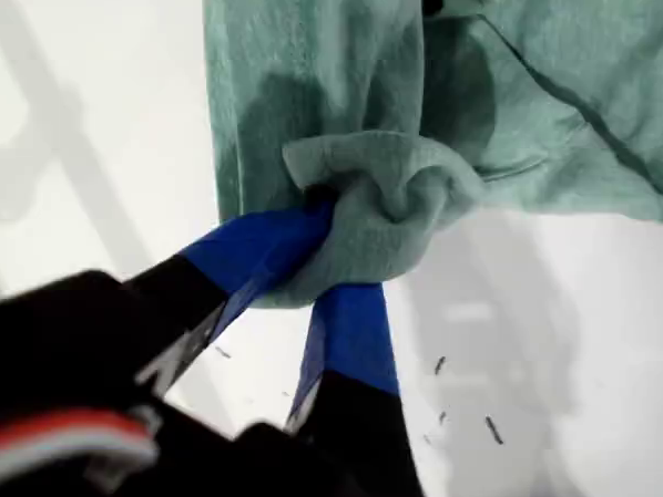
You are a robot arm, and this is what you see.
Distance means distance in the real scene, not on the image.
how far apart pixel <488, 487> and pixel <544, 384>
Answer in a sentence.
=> In the real scene, pixel <488, 487> and pixel <544, 384> are separated by 8.1 cm, point to point.
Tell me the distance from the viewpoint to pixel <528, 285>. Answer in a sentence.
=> From the viewpoint of this photo, pixel <528, 285> is 21.6 cm away.
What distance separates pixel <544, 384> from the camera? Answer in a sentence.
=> Pixel <544, 384> has a depth from the camera of 23.5 cm.
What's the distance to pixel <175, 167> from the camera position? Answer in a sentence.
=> Along the camera's viewing axis, pixel <175, 167> is 29.7 cm out.
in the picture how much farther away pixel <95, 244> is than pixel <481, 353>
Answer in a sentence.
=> From the camera, pixel <95, 244> is more distant than pixel <481, 353> by 11.6 cm.
